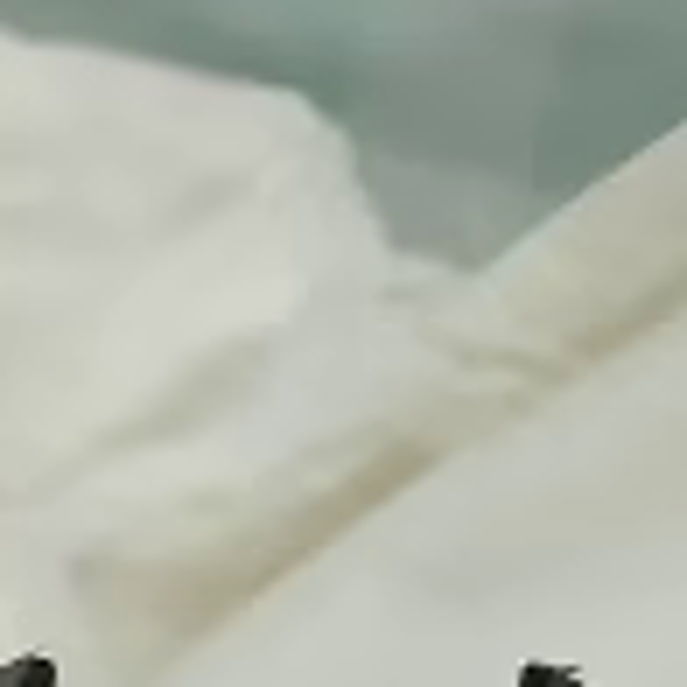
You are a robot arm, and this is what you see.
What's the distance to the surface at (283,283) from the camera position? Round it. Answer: 31 centimeters
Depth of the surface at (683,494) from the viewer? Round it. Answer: 32 centimeters
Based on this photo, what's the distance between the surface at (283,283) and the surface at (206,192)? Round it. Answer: 2 centimeters
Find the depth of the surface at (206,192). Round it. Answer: 31 centimeters
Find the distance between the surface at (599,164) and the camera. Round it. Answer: 33 centimeters
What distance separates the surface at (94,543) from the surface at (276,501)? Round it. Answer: 4 centimeters
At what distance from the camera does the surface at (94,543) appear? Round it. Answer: 31 centimeters
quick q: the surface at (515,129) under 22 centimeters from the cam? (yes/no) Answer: No
